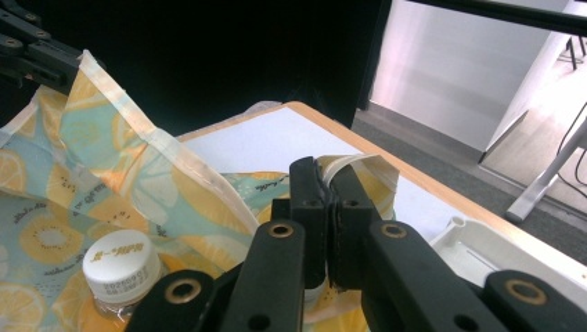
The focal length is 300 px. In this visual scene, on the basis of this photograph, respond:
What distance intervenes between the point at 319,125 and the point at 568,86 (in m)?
3.06

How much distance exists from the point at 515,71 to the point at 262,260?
1.68m

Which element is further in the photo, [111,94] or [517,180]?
[517,180]

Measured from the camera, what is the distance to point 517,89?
1362mm

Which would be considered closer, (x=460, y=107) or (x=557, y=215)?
(x=557, y=215)

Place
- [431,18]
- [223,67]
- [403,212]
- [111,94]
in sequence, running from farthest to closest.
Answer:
[431,18] → [223,67] → [403,212] → [111,94]

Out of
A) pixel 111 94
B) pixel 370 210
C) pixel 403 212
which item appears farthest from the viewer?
pixel 403 212

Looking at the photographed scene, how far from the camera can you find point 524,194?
136.9 centimetres

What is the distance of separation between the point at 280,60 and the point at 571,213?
1.50 meters

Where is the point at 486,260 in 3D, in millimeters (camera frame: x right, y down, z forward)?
(221, 109, 341)

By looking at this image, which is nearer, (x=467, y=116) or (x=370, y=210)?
(x=370, y=210)

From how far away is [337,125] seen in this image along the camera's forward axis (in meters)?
0.60

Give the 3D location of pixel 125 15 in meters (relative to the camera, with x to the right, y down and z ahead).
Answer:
(-0.543, -0.486, 0.969)

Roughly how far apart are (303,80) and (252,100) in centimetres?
32.7

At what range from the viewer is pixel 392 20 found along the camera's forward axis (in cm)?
161.1

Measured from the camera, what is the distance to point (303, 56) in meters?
1.52

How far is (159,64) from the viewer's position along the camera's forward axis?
3.649ft

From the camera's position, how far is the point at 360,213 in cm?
7.9

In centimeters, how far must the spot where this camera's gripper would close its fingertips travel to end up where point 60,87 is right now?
18.2

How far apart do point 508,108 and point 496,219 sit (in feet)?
4.24

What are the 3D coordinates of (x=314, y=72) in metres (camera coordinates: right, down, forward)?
(0.115, -0.482, 1.558)

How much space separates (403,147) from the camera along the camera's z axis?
1.65 m

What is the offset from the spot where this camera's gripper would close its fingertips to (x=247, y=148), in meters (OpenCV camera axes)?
(-0.083, -0.034, 0.378)

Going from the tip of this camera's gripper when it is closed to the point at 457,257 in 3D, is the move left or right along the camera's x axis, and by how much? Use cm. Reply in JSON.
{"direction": "right", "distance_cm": 17.9}

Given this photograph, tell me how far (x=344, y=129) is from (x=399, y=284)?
54.1 centimetres

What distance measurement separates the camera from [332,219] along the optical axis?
8.3 cm

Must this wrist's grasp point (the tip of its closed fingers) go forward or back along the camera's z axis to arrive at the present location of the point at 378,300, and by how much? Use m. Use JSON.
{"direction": "back", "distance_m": 0.043}
